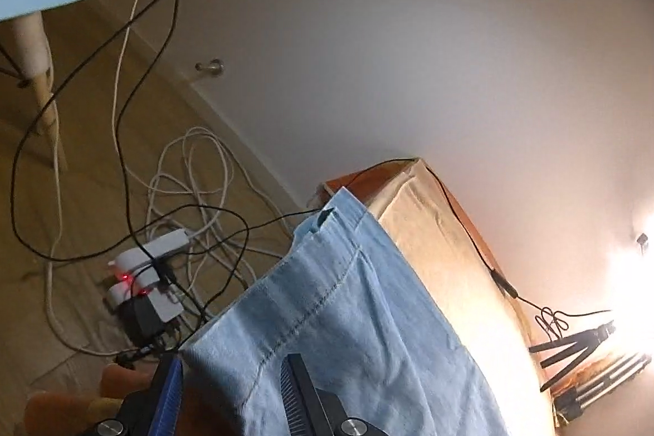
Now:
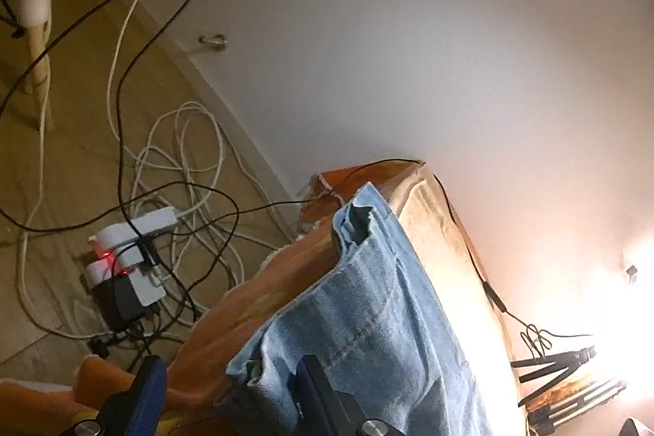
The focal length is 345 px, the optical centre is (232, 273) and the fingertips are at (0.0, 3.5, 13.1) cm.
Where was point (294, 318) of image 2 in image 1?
[249, 305]
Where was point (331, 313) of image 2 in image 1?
[280, 298]
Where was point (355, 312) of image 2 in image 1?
[302, 295]
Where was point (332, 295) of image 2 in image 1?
[280, 283]
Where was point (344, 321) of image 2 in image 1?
[293, 303]
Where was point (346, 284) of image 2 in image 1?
[291, 272]
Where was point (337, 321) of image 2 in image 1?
[286, 303]
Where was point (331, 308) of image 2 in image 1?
[280, 293]
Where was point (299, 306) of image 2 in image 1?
[252, 294]
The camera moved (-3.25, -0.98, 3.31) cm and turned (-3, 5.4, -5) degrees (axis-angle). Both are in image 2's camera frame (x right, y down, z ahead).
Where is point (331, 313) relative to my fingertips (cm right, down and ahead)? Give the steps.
Match in image 1: (280, 298)
Lens distortion: small
Without the rotation = (280, 298) rotated by (3, -5.4, 5) degrees = (246, 282)
Shift in x = 246 - 331 = -85 px
Pixels from centre = 246 - 232 = 14 px
Depth = (focal length * move right - pixels from centre * move ahead) / shift = (345 * (-3.25) - 14 * 3.31) / (-85) = (-1121.25 - 46.34) / (-85) = -1167.59 / (-85) = 13.7 cm
Right of the camera ≈ 4.1 cm
Down from the camera ≈ 1.7 cm
From the fingertips = (right, down, depth) - fingertips = (4.1, 1.7, 13.7) - (0.0, 3.5, 13.1) = (4.1, -1.8, 0.6) cm
Would closing now pinch that exact spot? maybe
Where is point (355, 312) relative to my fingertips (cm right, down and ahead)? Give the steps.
Match in image 1: (302, 295)
Lens distortion: small
Without the rotation = (302, 295) rotated by (3, -5.4, 5) degrees = (267, 281)
Shift in x = 267 - 355 = -88 px
Pixels from centre = 267 - 232 = 35 px
Depth = (focal length * move right - pixels from centre * move ahead) / shift = (345 * (-3.25) - 35 * 3.31) / (-88) = (-1121.25 - 115.85) / (-88) = -1237.1 / (-88) = 14.1 cm
Right of the camera ≈ 5.3 cm
Down from the camera ≈ 1.7 cm
From the fingertips = (right, down, depth) - fingertips = (5.3, 1.7, 14.1) - (0.0, 3.5, 13.1) = (5.3, -1.8, 1.0) cm
Would closing now pinch that exact spot? no
